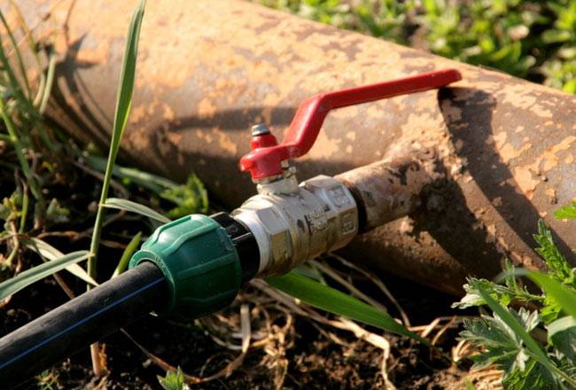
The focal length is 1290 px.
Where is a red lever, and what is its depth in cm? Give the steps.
Location: (318, 112)
Endpoints: (240, 163), (455, 69)
Size in the image = sqrt((455 - 240)^2 + (163 - 69)^2) = 235 px
Real size: about 12.2 cm
Distance from the camera = focal length * real size / size in the image = 1290 * 12.2 / 235 = 67.0 cm
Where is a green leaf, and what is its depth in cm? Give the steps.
Location: (338, 302)
Endpoints: (269, 277), (429, 343)
Size in the image = sqrt((429 - 269)^2 + (343 - 277)^2) = 173 px
Real size: about 8.8 cm
Distance from the camera = focal length * real size / size in the image = 1290 * 8.8 / 173 = 65.6 cm
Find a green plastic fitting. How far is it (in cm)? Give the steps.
Location: (194, 265)
Endpoints: (166, 224), (223, 307)
Size in the image = sqrt((223 - 166)^2 + (307 - 224)^2) = 101 px
Real size: about 4.6 cm
Distance from the camera = focal length * real size / size in the image = 1290 * 4.6 / 101 = 58.8 cm
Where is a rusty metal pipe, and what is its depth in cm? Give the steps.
Location: (391, 186)
Endpoints: (358, 205), (436, 161)
Size in the image = sqrt((436 - 358)^2 + (205 - 161)^2) = 90 px
Real size: about 4.7 cm
Distance from the camera = focal length * real size / size in the image = 1290 * 4.7 / 90 = 67.4 cm
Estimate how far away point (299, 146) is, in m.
0.66
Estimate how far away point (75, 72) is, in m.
0.85
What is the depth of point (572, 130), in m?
0.65
